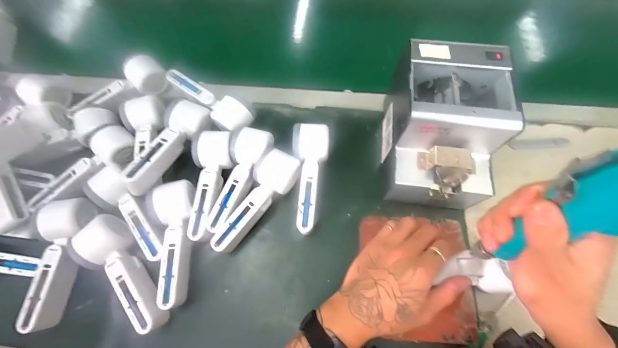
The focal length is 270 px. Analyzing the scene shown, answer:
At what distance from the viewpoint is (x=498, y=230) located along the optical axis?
0.794 feet

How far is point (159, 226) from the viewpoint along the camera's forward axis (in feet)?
1.19

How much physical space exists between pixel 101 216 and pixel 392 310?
1.239 ft

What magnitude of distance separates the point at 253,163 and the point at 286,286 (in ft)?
0.59

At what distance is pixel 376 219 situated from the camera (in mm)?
365

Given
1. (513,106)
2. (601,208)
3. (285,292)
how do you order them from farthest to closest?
(285,292), (513,106), (601,208)

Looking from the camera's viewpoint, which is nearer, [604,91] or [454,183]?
[454,183]

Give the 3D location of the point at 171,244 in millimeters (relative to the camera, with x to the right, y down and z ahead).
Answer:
(-180, 92, 351)

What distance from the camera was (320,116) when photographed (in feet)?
1.54

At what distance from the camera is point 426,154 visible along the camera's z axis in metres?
0.35

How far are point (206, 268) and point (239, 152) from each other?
175mm

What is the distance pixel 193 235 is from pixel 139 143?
0.543 ft

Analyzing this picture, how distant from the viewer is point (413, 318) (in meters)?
0.27

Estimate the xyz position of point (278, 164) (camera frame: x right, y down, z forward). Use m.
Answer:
(-0.044, -0.014, 0.391)

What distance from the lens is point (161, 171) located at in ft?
1.30

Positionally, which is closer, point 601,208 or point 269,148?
point 601,208

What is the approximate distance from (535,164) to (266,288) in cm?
46.6

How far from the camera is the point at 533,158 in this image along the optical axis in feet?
1.45

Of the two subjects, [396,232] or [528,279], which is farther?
[396,232]

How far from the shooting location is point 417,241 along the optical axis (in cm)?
30.4

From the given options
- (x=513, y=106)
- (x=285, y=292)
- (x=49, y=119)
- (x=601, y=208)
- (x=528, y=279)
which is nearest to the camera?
(x=601, y=208)

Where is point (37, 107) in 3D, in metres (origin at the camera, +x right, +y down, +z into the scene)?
(-0.422, -0.103, 0.418)

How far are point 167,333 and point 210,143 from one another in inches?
10.36
